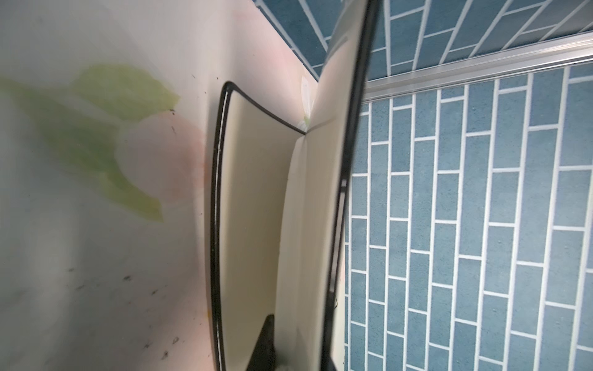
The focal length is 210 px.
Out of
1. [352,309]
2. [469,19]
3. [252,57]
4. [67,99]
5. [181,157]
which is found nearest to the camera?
[67,99]

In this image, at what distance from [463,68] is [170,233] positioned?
1.662 ft

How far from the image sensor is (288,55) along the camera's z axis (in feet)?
0.684

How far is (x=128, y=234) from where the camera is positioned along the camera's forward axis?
84mm

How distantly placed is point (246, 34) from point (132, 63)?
0.305 ft

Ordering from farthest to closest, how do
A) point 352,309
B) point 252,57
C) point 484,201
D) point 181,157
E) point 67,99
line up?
point 352,309, point 484,201, point 252,57, point 181,157, point 67,99

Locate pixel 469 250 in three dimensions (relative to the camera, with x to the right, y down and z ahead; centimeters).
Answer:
(35.0, 8.5, 40.0)

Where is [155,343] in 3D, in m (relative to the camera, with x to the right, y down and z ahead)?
(-0.061, 0.060, 0.094)

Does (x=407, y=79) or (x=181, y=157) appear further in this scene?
(x=407, y=79)

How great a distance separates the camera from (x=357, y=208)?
484 mm

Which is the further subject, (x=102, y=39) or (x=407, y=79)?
(x=407, y=79)

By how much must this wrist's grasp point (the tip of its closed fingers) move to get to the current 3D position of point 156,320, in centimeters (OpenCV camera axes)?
(-6.0, -0.1, 0.1)

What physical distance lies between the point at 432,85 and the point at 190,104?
46.2 centimetres

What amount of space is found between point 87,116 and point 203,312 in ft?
0.330

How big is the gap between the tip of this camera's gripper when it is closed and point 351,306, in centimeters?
48.6

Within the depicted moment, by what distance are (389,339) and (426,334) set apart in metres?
0.079

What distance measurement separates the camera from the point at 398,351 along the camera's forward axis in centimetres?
47.5

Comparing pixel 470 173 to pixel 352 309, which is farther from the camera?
pixel 352 309

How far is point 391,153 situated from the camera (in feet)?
1.451

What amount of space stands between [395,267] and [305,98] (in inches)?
15.53

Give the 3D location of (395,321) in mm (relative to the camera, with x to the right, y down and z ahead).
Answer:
(245, 253, 472)

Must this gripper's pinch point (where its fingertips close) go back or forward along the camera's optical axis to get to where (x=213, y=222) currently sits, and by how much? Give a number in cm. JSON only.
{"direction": "forward", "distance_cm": 2.7}

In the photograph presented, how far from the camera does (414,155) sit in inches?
16.73

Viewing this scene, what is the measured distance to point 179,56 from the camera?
4.05 inches

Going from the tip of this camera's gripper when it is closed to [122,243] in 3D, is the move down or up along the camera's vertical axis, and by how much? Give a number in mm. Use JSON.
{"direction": "up", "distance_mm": 36}

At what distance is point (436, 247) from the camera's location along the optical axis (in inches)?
16.68

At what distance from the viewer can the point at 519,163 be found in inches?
14.09
